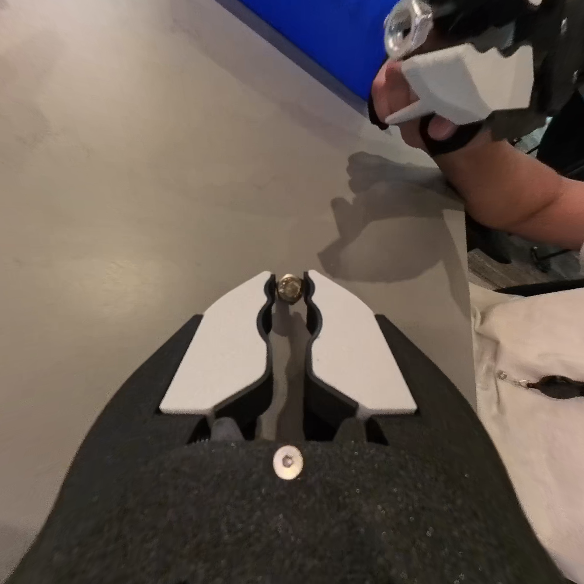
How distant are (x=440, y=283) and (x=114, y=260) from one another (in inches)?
11.05

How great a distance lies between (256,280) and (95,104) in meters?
0.169

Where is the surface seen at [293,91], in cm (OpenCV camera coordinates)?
(0.1, -20.9, 25.6)

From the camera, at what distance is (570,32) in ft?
0.434

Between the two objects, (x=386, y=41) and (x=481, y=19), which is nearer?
(x=386, y=41)

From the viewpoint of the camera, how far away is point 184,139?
0.595ft

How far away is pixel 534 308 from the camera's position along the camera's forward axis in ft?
1.119

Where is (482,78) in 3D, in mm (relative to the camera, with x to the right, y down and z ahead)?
(85, -96, 110)

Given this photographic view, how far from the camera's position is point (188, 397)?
6.5 cm

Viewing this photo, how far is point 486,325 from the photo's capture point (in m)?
0.359

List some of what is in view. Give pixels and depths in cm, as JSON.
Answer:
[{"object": "grey worktop", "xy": [126, 189], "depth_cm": 15.2}, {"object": "bolt", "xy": [288, 292], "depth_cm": 13.8}]

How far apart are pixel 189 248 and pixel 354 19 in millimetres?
294

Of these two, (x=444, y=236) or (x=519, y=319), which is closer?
(x=444, y=236)

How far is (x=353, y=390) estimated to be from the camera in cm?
6.7

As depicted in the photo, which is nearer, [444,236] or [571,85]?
[571,85]

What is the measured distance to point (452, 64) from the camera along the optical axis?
0.101 meters

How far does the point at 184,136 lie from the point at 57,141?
74 mm

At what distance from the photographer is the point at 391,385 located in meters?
0.068
